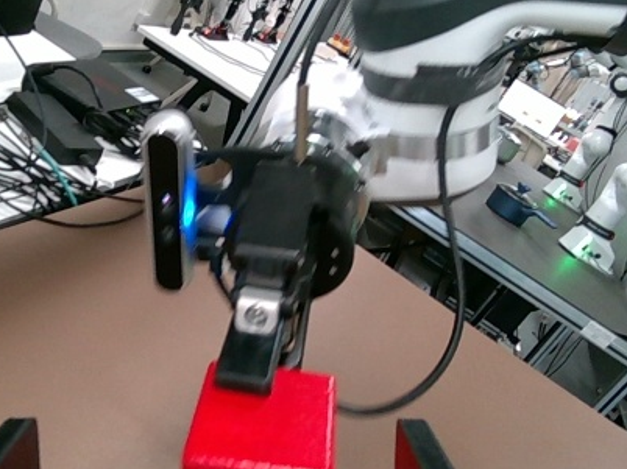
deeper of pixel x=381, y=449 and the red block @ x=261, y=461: pixel x=381, y=449
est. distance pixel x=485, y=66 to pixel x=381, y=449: 55 cm
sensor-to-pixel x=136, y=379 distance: 67 cm
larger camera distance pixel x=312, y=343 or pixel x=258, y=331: pixel x=312, y=343
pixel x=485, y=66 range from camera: 43 cm
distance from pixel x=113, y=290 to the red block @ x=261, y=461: 56 cm
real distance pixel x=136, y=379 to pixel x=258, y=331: 41 cm
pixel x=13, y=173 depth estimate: 86 cm
